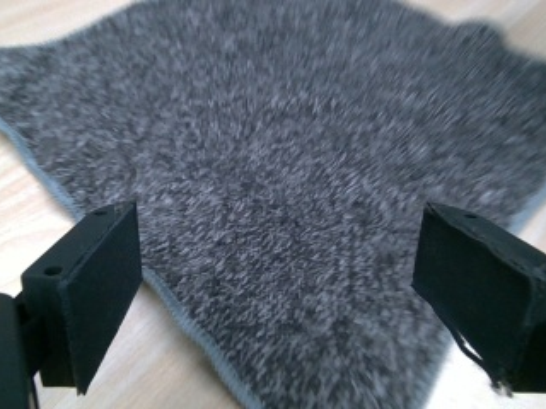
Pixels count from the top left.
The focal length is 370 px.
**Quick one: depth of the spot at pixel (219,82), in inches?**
Roughly 8 inches

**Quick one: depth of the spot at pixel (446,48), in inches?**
Roughly 10 inches

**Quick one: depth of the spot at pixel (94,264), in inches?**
Roughly 3 inches

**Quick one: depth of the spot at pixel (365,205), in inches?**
Roughly 7 inches

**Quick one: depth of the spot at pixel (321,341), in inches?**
Roughly 6 inches

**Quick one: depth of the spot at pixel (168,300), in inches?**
Roughly 5 inches

